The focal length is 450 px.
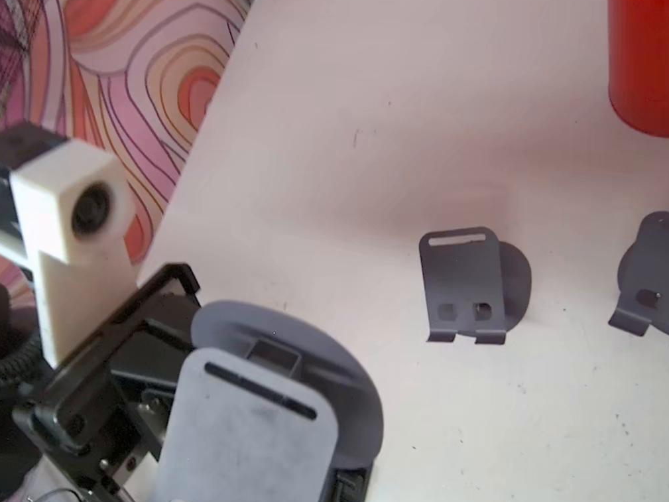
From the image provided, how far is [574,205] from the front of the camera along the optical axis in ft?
1.272

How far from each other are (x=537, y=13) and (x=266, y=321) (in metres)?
0.457

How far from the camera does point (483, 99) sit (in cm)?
47.0

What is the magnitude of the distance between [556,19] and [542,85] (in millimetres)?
68

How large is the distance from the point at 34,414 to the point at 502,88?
0.460 metres

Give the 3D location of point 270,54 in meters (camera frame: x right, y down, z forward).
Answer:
(-0.100, -0.273, 0.696)

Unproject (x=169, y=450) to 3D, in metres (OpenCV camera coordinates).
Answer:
(-0.061, 0.068, 0.155)

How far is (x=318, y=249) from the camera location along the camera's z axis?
0.520 metres

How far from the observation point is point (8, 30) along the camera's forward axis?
21.35 inches

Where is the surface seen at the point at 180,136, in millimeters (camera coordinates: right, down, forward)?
(-267, -180, 771)

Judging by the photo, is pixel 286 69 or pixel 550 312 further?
pixel 286 69

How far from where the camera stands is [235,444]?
0.480ft

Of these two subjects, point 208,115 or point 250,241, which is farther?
point 208,115

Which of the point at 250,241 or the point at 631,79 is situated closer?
the point at 631,79

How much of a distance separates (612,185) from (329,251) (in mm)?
272

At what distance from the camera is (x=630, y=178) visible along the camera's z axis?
0.374m

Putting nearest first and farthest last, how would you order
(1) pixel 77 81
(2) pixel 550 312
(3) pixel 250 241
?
(2) pixel 550 312 → (3) pixel 250 241 → (1) pixel 77 81

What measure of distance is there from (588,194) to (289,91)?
0.410 meters

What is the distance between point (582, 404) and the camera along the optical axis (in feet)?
1.096

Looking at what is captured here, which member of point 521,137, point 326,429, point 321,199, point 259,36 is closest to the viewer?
point 326,429

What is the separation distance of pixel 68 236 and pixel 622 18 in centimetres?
33.8

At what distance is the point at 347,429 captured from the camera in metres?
0.158

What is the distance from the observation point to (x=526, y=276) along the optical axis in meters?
0.388
